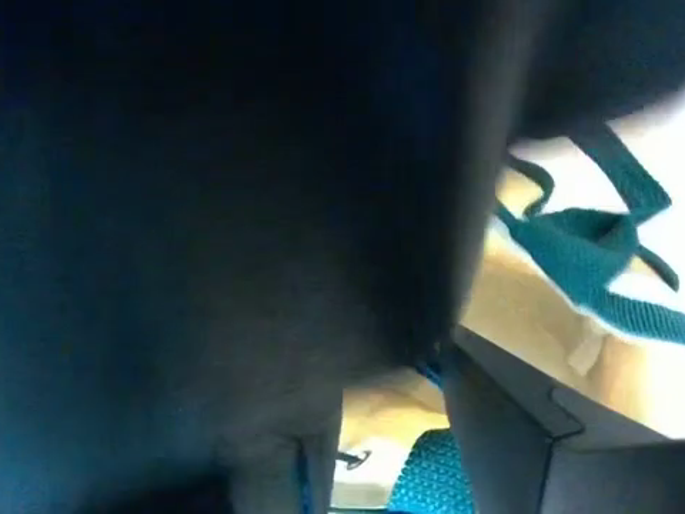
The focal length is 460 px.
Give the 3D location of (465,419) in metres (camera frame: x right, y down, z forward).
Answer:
(0.024, 0.031, 0.087)

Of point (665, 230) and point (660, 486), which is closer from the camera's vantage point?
point (660, 486)

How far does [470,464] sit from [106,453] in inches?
2.75

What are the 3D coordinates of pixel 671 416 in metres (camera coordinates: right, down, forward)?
(0.163, 0.079, 0.223)

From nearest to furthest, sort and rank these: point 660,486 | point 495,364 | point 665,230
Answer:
1. point 660,486
2. point 495,364
3. point 665,230

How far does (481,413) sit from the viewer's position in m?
0.079

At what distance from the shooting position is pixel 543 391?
70mm

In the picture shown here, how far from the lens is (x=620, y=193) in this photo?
0.775 ft

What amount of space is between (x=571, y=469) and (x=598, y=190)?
222 millimetres

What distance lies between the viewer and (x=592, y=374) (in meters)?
0.233

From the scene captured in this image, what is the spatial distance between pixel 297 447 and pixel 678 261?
249mm

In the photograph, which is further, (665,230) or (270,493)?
(665,230)

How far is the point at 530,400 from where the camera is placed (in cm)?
6.7

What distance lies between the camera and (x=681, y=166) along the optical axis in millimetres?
234

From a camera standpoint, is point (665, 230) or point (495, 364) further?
point (665, 230)

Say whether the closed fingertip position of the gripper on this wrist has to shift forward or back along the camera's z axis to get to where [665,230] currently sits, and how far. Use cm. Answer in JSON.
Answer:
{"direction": "forward", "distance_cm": 12.4}

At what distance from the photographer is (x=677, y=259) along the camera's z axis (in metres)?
0.231

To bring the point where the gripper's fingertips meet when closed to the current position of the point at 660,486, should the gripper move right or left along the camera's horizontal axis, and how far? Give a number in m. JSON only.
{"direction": "right", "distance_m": 0.016}

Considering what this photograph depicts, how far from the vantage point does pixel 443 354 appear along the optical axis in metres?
0.099

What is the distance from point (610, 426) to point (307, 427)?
0.041 meters

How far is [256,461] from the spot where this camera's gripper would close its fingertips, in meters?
0.069

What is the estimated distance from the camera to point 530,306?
241 millimetres

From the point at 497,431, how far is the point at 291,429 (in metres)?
0.034

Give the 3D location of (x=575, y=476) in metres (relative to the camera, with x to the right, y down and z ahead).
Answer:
(0.027, 0.026, 0.053)

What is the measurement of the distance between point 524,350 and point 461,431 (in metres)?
0.162

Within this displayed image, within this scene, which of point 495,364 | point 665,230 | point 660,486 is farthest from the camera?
point 665,230

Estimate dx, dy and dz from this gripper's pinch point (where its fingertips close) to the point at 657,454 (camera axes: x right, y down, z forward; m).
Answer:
(0.016, -0.002, -0.069)
